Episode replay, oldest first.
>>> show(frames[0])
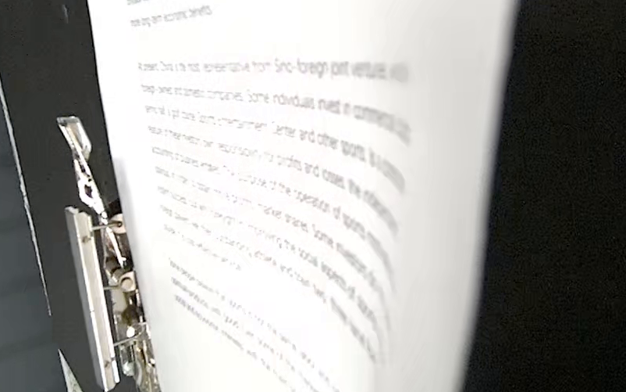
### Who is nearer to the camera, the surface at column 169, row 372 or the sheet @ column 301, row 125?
sheet @ column 301, row 125

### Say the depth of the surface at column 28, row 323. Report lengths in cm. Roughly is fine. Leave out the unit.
56

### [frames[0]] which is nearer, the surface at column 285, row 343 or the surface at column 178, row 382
surface at column 285, row 343

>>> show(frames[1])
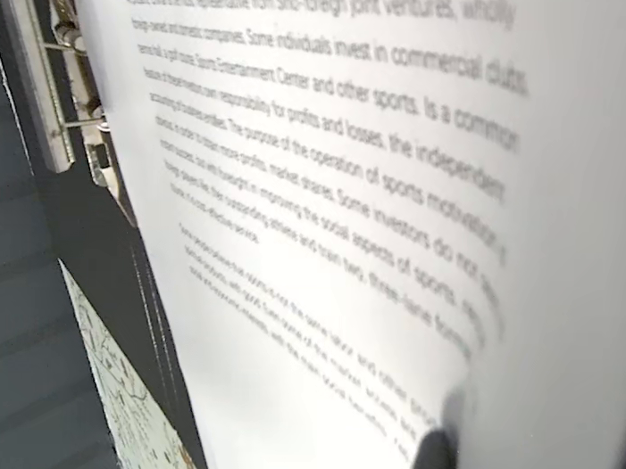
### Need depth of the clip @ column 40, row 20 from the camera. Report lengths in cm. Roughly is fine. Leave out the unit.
19

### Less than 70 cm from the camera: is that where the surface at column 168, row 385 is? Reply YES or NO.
YES.

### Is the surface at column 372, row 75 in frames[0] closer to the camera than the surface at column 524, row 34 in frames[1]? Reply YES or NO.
NO.

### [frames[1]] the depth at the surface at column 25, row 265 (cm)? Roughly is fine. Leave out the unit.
56

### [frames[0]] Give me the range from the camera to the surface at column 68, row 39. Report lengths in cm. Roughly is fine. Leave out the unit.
24

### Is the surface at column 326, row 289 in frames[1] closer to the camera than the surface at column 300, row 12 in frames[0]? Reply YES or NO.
NO.

